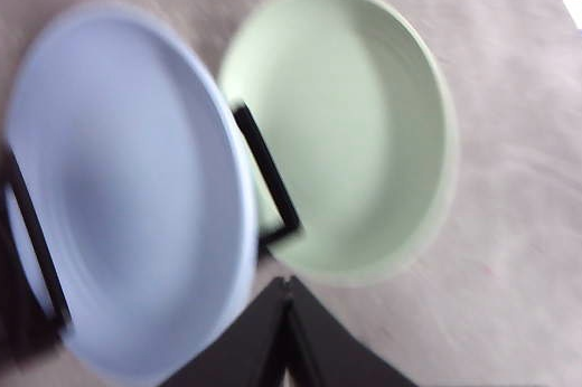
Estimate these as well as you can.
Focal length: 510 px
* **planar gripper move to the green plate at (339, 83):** 3.8 centimetres right, 1.7 centimetres up
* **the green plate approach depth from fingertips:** 25.7 centimetres
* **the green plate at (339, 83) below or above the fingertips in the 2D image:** above
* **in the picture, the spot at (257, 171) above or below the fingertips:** above
